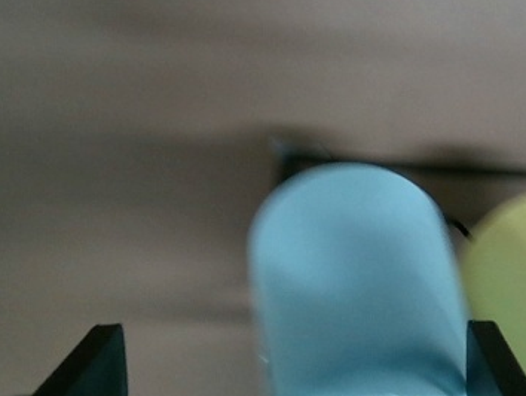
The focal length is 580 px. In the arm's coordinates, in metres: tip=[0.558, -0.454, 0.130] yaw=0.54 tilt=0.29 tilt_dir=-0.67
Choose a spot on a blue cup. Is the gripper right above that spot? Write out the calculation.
Blue cup: pixel (361, 323)
Going straight down, the gripper lands at: (298, 333)
Gap right in the image ≈ 0.019 m
Gap up in the image ≈ 0.004 m
Image right, in the arm's axes = (cos(yaw), sin(yaw)) = (cos(0.54), sin(0.54)) = (0.858, 0.514)
Image up, in the arm's axes = (-sin(yaw), cos(yaw)) = (-0.514, 0.858)
Move = gap right × image right + gap up × image up = 0.019 × (0.858, 0.514) + 0.004 × (-0.514, 0.858) = (0.014, 0.013) m
New position = tip + move = (0.558, -0.454) + (0.014, 0.013) = (0.572, -0.441) m
Distance to move = √(0.014² + 0.013²) = 0.019 m
Lined up (within 0.02 m)? 0.019 < 0.02, so yes
